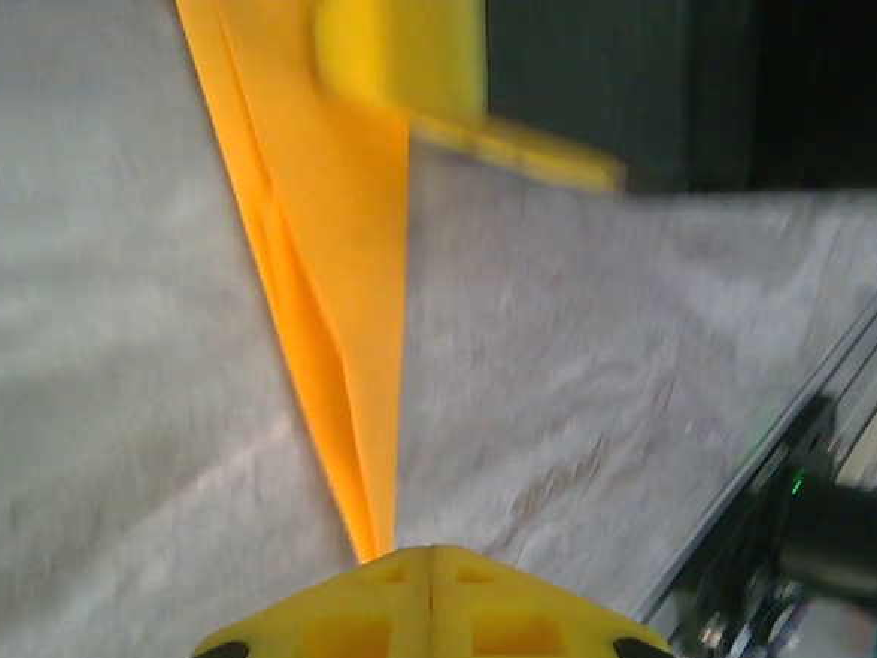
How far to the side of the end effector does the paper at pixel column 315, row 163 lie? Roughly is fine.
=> Roughly 1 in to the left.
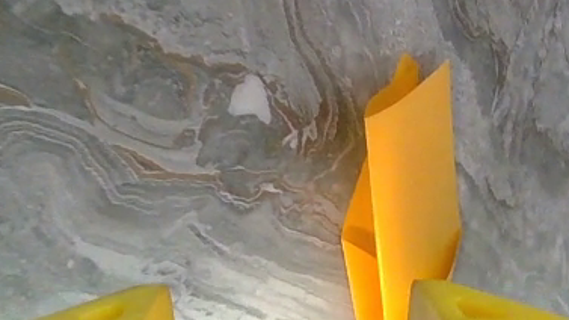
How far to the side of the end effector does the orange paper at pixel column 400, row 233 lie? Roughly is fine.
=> Roughly 2 in to the right.
